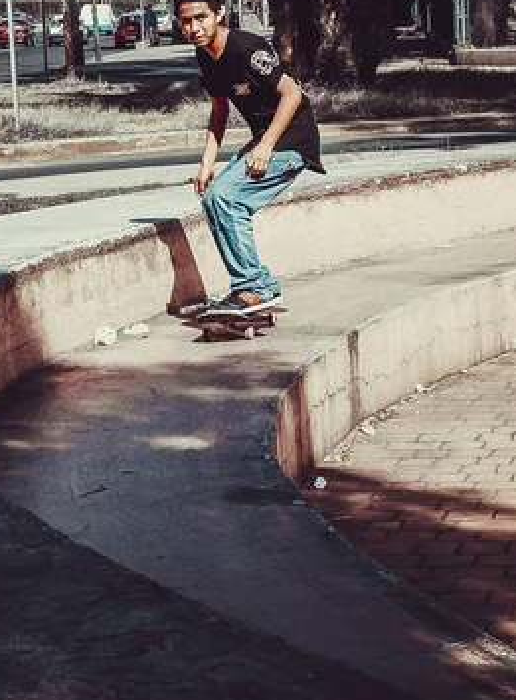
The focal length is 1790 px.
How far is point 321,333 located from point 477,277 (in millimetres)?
1794

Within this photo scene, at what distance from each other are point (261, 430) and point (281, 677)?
3.05 meters

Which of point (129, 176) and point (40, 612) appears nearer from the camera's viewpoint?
point (40, 612)

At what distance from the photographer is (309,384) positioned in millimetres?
7239

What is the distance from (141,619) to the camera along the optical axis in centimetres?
327

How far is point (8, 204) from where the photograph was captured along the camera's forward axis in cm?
1469

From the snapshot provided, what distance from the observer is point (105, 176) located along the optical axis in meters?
17.0

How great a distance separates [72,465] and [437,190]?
589 centimetres

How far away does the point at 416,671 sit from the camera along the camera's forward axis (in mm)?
3362

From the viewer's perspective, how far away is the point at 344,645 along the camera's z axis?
3654 mm

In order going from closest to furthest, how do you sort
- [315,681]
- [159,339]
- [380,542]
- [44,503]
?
1. [315,681]
2. [44,503]
3. [380,542]
4. [159,339]

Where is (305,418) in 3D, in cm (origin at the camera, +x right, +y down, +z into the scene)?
(19, 27, 712)

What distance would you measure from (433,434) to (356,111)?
1926 centimetres

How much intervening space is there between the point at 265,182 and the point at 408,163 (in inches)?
154

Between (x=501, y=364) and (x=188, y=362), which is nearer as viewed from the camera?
(x=188, y=362)

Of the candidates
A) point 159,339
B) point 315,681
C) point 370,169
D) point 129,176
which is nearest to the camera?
point 315,681

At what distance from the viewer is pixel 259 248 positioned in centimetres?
983

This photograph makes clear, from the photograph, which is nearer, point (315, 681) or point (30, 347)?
point (315, 681)

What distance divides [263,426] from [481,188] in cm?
587

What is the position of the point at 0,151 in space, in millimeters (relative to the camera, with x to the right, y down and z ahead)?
(-3418, -2644, 23792)

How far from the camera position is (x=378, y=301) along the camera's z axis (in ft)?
29.3

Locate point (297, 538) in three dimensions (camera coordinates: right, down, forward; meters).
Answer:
(0.10, 0.49, 4.63)

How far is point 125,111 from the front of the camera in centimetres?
2939
